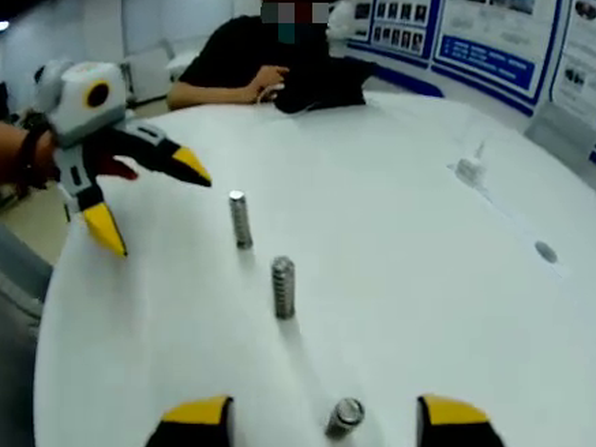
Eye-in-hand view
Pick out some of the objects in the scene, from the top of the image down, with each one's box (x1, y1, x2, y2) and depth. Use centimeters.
black bag: [274, 57, 374, 114]; 55.5 cm
silver metal bolt: [229, 191, 252, 249]; 22.8 cm
silver metal bolt: [271, 256, 296, 319]; 17.9 cm
silver metal bolt: [326, 398, 364, 439]; 11.9 cm

